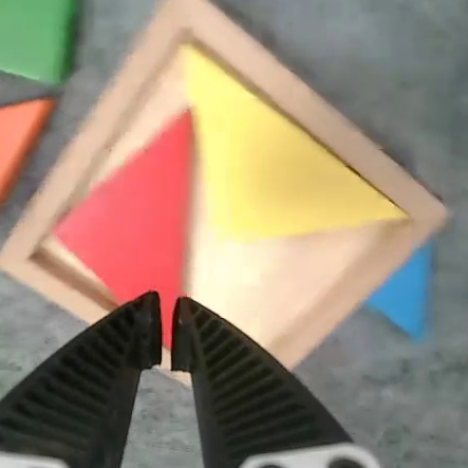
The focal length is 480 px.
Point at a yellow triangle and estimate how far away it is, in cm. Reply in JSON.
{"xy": [264, 165], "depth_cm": 16.9}
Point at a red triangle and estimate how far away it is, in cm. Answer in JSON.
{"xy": [131, 220], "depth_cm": 18.2}
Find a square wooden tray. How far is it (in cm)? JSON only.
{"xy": [95, 161], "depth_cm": 17.1}
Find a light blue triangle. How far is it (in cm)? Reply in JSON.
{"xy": [407, 286], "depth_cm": 18.9}
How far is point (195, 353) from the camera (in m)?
0.11
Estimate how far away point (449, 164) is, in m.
0.18
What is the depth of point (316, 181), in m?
0.17
